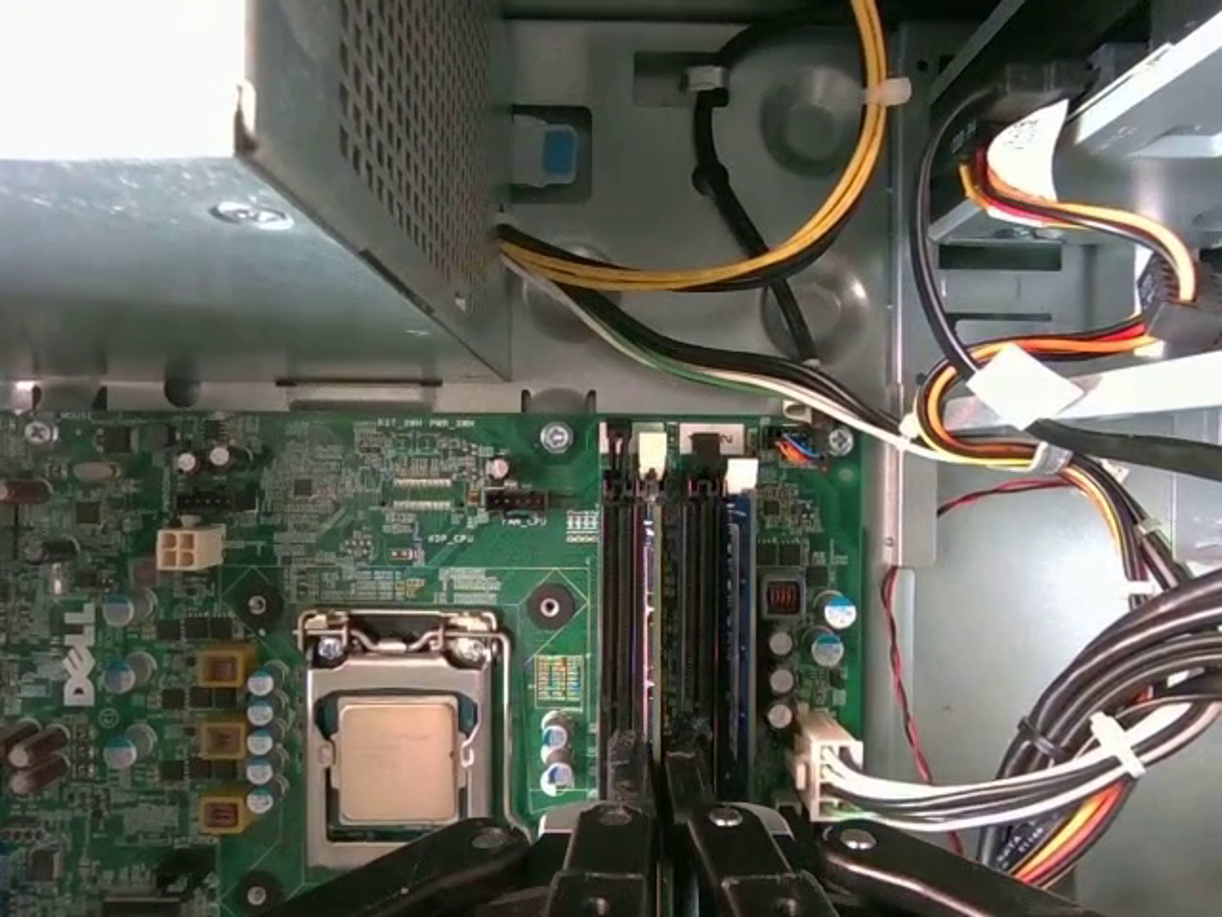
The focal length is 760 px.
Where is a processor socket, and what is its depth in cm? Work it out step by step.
Location: (398, 736)
Opposite edges: (396, 698), (396, 826)
Apparent span = 826 - 698 = 128 px
True span ≈ 3.2 cm
Distance from the camera = focal length × true span / apparent span = 760 × 3.2 / 128 = 19.0 cm
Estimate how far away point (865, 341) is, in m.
0.20
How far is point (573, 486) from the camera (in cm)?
19.4
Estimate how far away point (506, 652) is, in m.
0.19
